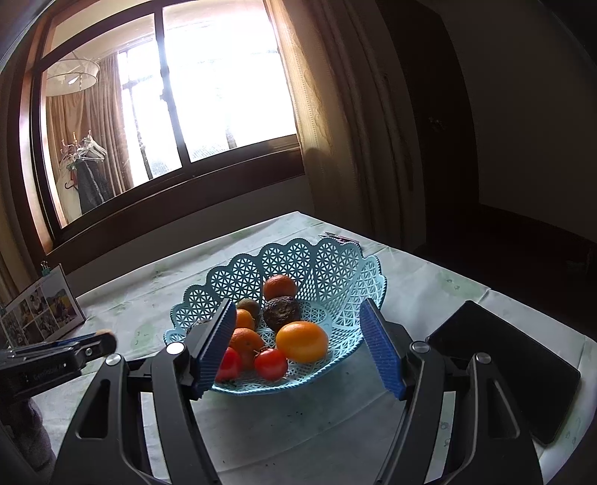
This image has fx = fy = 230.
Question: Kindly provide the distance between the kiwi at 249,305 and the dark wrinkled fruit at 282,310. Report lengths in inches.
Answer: 1.8 in

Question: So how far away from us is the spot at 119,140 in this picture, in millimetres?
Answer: 653 mm

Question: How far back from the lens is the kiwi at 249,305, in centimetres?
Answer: 25.0 cm

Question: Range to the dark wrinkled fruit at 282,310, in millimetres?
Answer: 223 mm

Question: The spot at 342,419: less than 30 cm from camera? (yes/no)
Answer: Yes

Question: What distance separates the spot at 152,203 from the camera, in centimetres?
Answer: 68.4 cm

